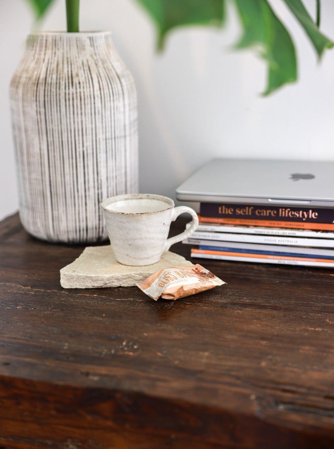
The width of the striped ceramic vase at (73, 134) is 154 mm.
In the real world, the longest dimension of the copper foil wrapper at (179, 282) is about 94 mm.
The distance from the camera to the copper foil wrapper at (179, 282) is 710 mm.
The true width of the white ceramic mug at (142, 227) is 82 mm.
